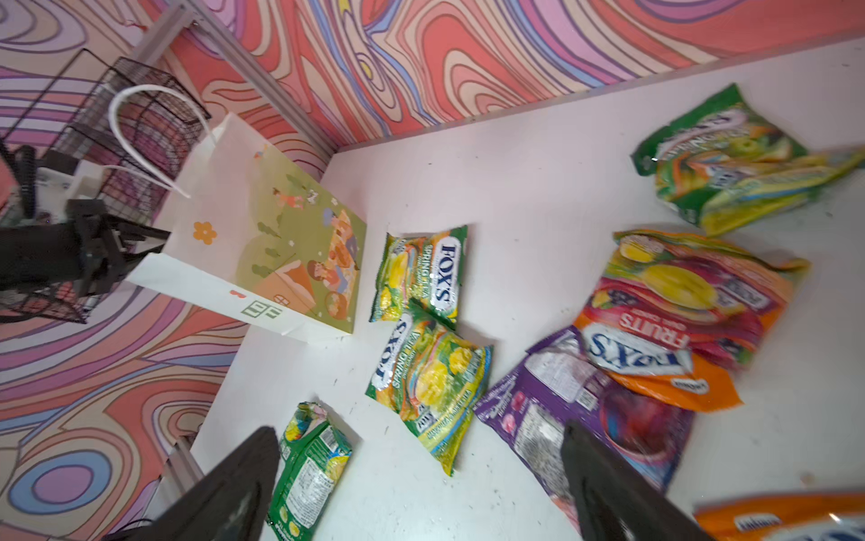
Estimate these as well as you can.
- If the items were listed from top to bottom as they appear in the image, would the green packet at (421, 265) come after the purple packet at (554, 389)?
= no
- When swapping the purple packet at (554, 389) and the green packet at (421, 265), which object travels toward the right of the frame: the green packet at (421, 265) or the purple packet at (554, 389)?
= the green packet
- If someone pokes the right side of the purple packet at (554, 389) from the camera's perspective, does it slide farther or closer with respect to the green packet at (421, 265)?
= closer
